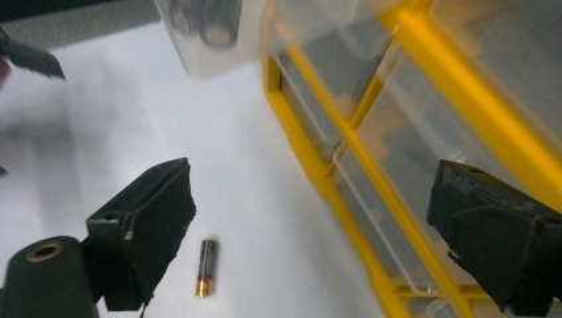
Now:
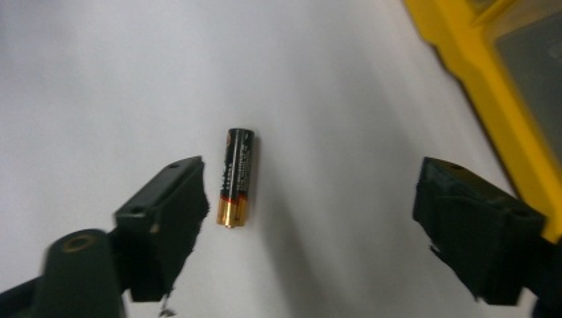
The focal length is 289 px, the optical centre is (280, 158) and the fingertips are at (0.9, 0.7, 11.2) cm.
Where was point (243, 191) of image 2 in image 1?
[210, 275]
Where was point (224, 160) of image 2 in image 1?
[199, 258]
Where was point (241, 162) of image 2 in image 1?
[209, 259]
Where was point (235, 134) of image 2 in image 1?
[205, 243]
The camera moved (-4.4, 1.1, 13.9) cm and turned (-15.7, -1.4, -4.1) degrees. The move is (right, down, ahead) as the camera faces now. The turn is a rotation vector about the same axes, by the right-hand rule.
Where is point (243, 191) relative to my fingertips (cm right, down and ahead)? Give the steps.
Same point in image 1: (210, 275)
Lens distortion: small
With the camera's turn undone = (210, 275) rotated by (15.7, 1.4, 4.1) degrees = (217, 185)
Parallax in x = 217 − 243 = -26 px
Pixels from centre = 217 − 280 = -63 px
Depth = (focal length × move right − pixels from centre × move ahead) ÷ parallax = (289 × (-4.4) − (-63) × 13.9) ÷ (-26) = (-1271.6 − (-875.7)) ÷ (-26) = -395.9 ÷ (-26) = 15.2 cm
Right of the camera = (x − centre x) × depth ÷ focal length = (243 − 280) × 15.2 ÷ 289 = -1.9 cm
Down from the camera = (y − centre y) × depth ÷ focal length = (191 − 158) × 15.2 ÷ 289 = 1.7 cm
Offset = (right, down, depth) − fingertips = (-1.9, 1.7, 15.2) − (0.9, 0.7, 11.2) = (-2.8, 1.0, 4.0) cm
If I closed now, would that point be between the fingertips? no
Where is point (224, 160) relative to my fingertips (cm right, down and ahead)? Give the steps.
Same point in image 1: (199, 258)
Lens distortion: small
With the camera's turn undone = (199, 258) rotated by (15.7, 1.4, 4.1) degrees = (207, 169)
Parallax in x = 207 − 224 = -17 px
Pixels from centre = 207 − 280 = -73 px
Depth = (focal length × move right − pixels from centre × move ahead) ÷ parallax = (289 × (-4.4) − (-73) × 13.9) ÷ (-17) = (-1271.6 − (-1014.7)) ÷ (-17) = -256.9 ÷ (-17) = 15.1 cm
Right of the camera = (x − centre x) × depth ÷ focal length = (224 − 280) × 15.1 ÷ 289 = -2.9 cm
Down from the camera = (y − centre y) × depth ÷ focal length = (160 − 158) × 15.1 ÷ 289 = 0.1 cm
Offset = (right, down, depth) − fingertips = (-2.9, 0.1, 15.1) − (0.9, 0.7, 11.2) = (-3.8, -0.6, 3.9) cm
If I closed now, would that point be between the fingertips? no
